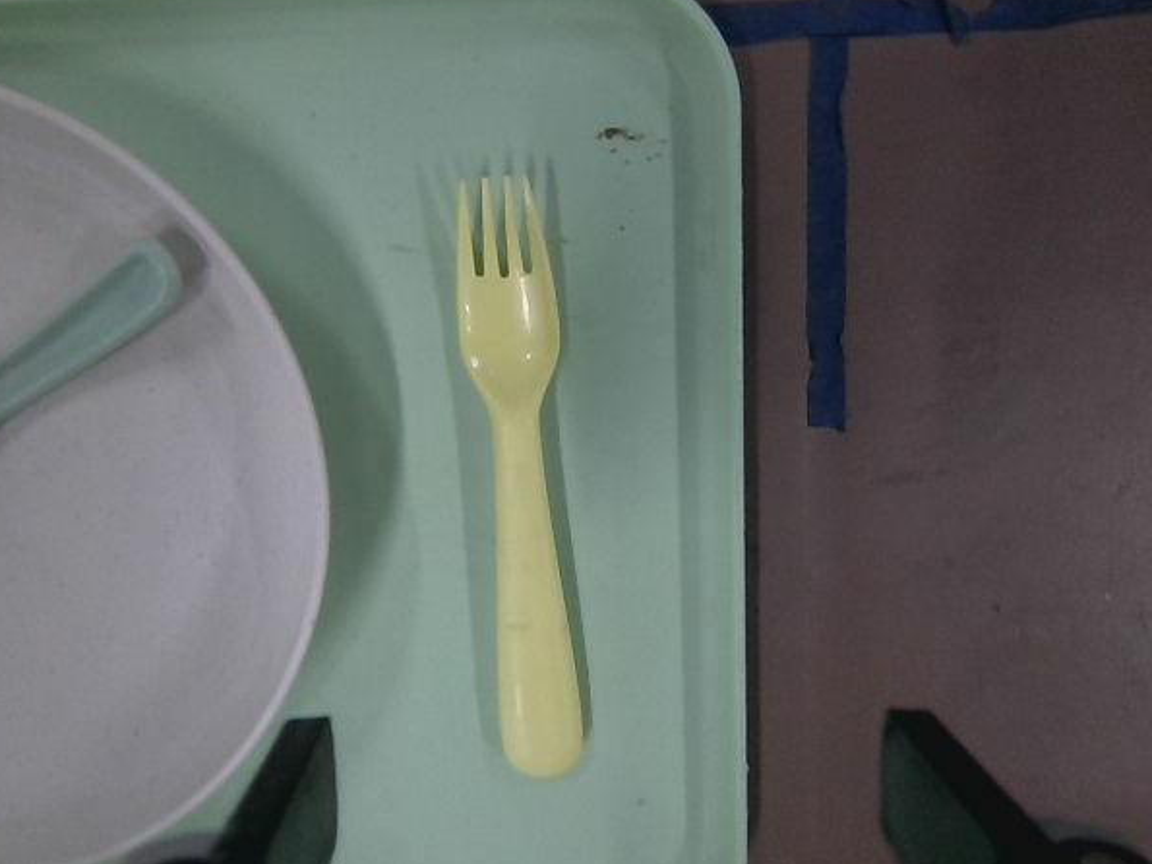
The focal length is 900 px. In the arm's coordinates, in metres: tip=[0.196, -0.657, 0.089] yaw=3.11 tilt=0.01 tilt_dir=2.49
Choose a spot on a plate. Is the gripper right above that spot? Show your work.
Plate: at (121, 555)
Where the gripper would land: (579, 596)
Offset right in the image ~ -0.121 m
Offset up in the image ~ 0.015 m
Image right, in the arm's axes = (cos(yaw), sin(yaw)) = (cos(3.11), sin(3.11)) = (-1.000, 0.032)
Image up, in the arm's axes = (-sin(yaw), cos(yaw)) = (-0.032, -1.000)
Move = offset right * image right + offset up * image up = -0.121 * (-1.000, 0.032) + 0.015 * (-0.032, -1.000) = (0.121, -0.019) m
Goal = tip + move = (0.196, -0.657) + (0.121, -0.019) = (0.317, -0.676) m
Length of the move = sqrt(0.121**2 + (-0.019)**2) = 0.122 m
Lined up (within 0.02 m)? 0.122 >= 0.02, so no
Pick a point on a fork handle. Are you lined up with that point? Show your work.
Fork handle: at (539, 692)
Where the gripper would land: (579, 596)
Offset right in the image ~ -0.011 m
Offset up in the image ~ -0.025 m
Image right, in the arm's axes = (cos(yaw), sin(yaw)) = (cos(3.11), sin(3.11)) = (-1.000, 0.032)
Image up, in the arm's axes = (-sin(yaw), cos(yaw)) = (-0.032, -1.000)
Move = offset right * image right + offset up * image up = -0.011 * (-1.000, 0.032) + (-0.025) * (-0.032, -1.000) = (0.012, 0.025) m
Goal = tip + move = (0.196, -0.657) + (0.012, 0.025) = (0.208, -0.632) m
Length of the move = sqrt(0.012**2 + 0.025**2) = 0.028 m
Lined up (within 0.02 m)? 0.028 >= 0.02, so no
